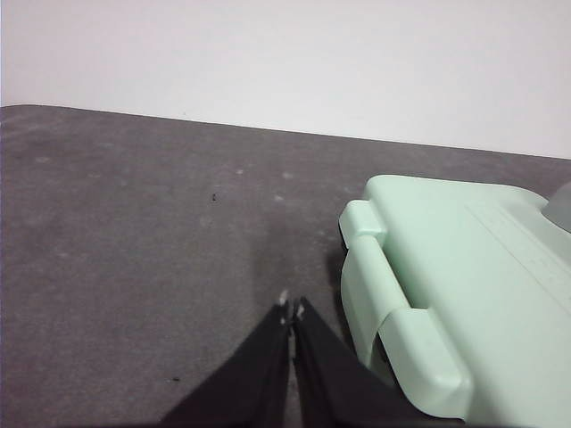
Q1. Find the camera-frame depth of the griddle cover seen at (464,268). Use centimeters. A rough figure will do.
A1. About 24 cm.

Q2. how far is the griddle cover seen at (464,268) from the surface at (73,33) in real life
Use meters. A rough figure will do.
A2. About 0.65 m.

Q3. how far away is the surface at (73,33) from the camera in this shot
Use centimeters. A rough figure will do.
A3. About 61 cm.

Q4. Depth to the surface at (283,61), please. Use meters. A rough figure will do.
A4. About 0.66 m.

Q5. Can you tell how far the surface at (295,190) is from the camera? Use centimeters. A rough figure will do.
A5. About 51 cm.

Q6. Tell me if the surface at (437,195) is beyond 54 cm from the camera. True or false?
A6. False.

